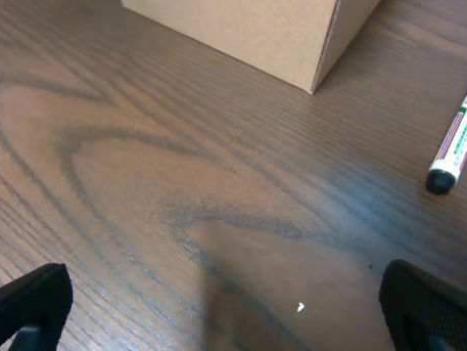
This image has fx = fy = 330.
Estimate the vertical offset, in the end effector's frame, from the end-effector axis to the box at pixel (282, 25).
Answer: up: 6.5 cm
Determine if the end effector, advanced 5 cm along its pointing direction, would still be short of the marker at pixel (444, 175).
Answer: yes
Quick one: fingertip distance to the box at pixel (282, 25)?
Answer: around 17.2 cm
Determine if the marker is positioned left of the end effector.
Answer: no
